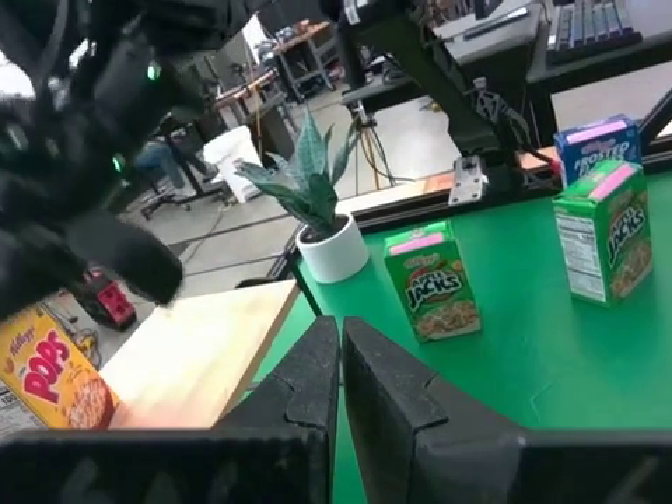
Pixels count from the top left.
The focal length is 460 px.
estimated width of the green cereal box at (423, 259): 7.1 cm.
